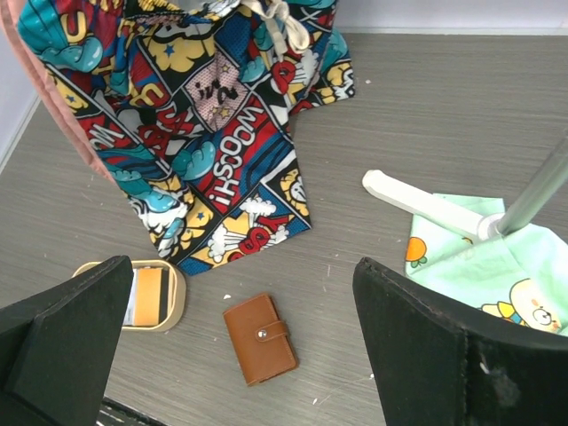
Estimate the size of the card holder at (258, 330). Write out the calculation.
True span ≈ 10.4 cm
Edge pixels: (247, 300), (273, 376)
Span in the image = √((273 - 247)² + (376 - 300)²) = 80 px
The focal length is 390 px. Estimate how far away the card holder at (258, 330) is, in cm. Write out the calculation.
Depth = focal length × true span / span in the image = 390 × 10.4 / 80 = 50.7 cm
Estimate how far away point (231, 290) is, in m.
0.573
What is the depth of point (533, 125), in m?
0.531
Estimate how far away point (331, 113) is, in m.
0.633
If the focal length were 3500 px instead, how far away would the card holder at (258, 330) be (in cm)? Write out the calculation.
Depth = focal length × true span / span in the image = 3500 × 10.4 / 80 = 455.0 cm
